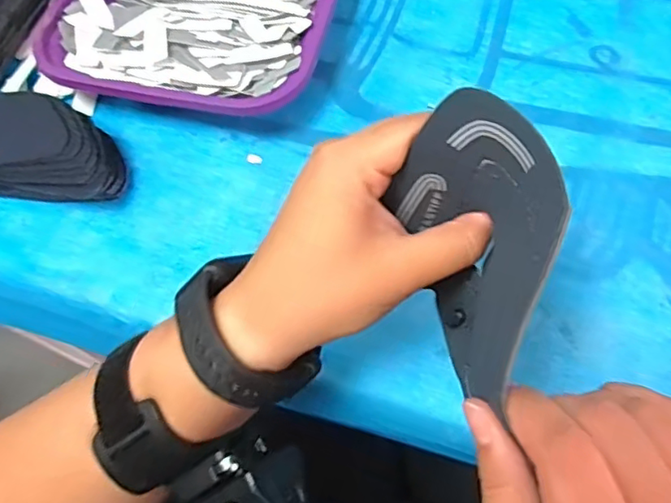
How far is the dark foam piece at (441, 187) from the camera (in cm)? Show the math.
Endpoints: (458, 89), (504, 421)
Physical size ≈ 11.7 cm
Apparent size = √((504 − 458)² + (421 − 89)²) = 335 px
Focal length ≈ 580 px
Depth = focal length × physical size ÷ apparent size = 580 × 11.7 ÷ 335 = 20.3 cm
